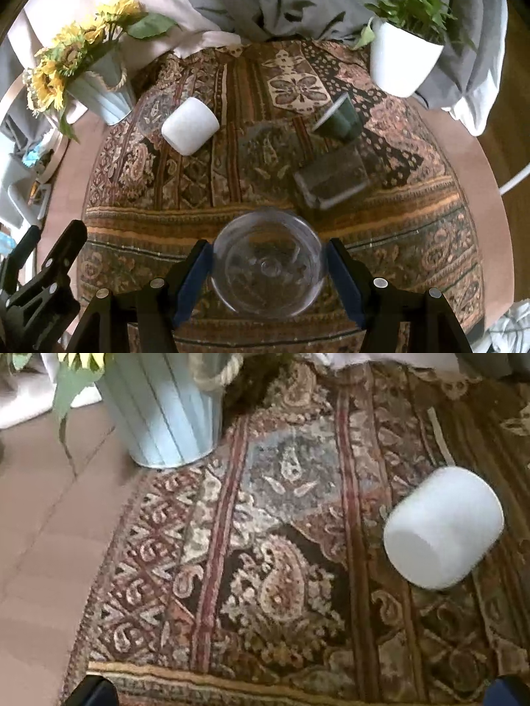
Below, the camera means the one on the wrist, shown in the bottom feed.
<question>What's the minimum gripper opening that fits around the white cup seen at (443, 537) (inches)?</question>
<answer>3.4 in</answer>
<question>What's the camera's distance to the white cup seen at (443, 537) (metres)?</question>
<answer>0.274 m</answer>
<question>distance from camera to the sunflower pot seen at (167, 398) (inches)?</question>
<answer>13.7 in</answer>
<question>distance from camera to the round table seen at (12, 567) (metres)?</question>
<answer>0.329 m</answer>
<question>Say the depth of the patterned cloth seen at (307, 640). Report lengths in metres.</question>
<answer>0.280 m</answer>
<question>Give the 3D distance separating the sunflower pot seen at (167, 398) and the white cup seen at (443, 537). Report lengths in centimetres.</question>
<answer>24.3 cm</answer>
